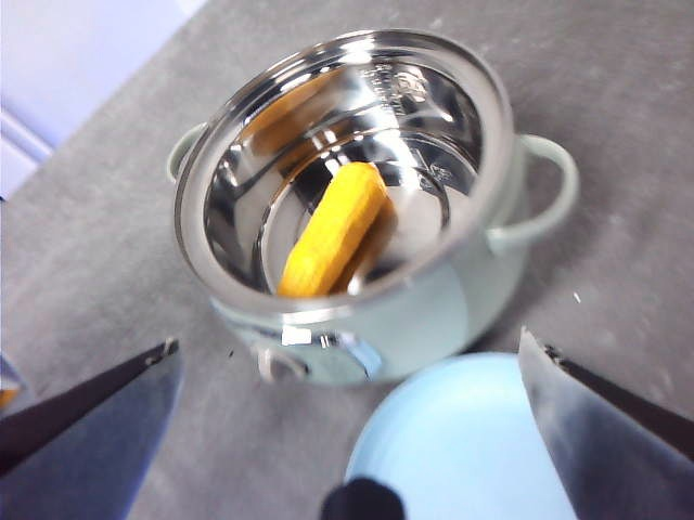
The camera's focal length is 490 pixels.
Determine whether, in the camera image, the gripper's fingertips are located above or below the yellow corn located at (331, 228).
Below.

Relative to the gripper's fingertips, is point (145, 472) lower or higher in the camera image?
Lower.

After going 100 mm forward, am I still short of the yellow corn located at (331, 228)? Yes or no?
Yes.

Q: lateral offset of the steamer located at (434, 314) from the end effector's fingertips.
47 mm to the right.

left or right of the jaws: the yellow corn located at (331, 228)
Left.

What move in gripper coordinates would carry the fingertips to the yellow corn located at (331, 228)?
17 mm to the left, then 36 mm down, then 226 mm forward.

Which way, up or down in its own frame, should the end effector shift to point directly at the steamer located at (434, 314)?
Down.

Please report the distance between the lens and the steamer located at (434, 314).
292 mm.

